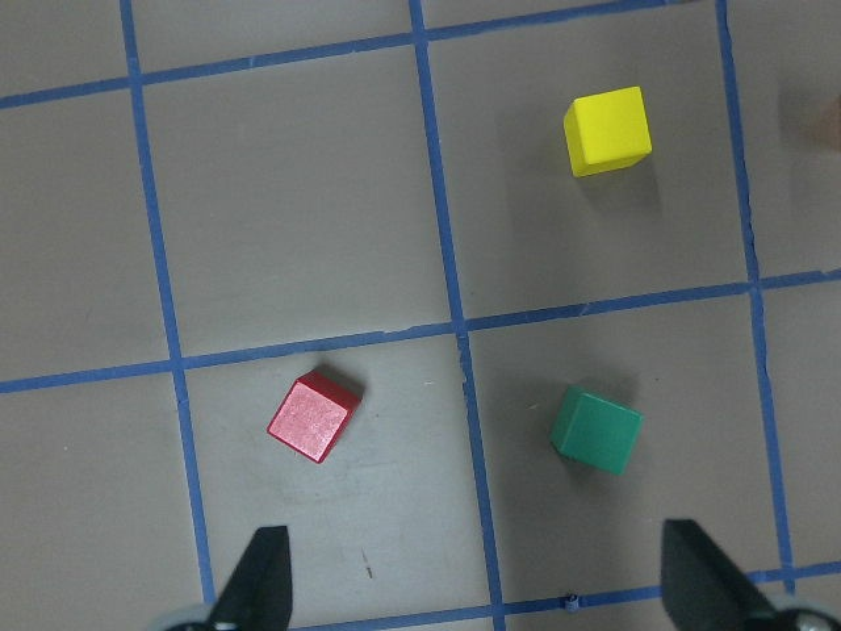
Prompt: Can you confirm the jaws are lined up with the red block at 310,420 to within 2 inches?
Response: no

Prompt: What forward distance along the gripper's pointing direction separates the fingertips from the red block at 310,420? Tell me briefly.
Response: 11.6 inches along the approach axis.

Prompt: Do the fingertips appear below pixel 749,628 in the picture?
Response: No.

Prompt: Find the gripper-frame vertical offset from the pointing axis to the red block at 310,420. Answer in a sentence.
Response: It's 2.1 inches down.

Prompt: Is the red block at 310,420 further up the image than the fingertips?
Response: Yes.

